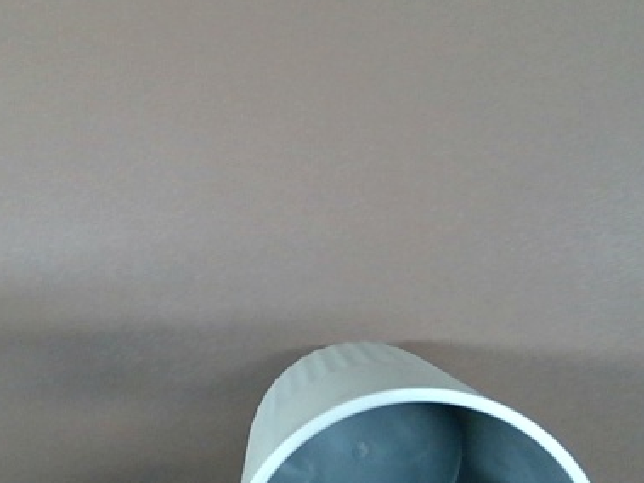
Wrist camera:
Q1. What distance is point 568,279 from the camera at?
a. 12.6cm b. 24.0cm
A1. b.

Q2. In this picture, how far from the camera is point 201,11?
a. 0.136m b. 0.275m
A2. b.

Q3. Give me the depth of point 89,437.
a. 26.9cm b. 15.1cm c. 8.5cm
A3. a.

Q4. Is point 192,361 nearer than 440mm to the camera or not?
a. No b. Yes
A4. b.

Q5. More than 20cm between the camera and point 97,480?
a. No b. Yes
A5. b.

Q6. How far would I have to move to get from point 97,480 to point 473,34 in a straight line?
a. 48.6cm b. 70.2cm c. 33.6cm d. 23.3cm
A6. d.

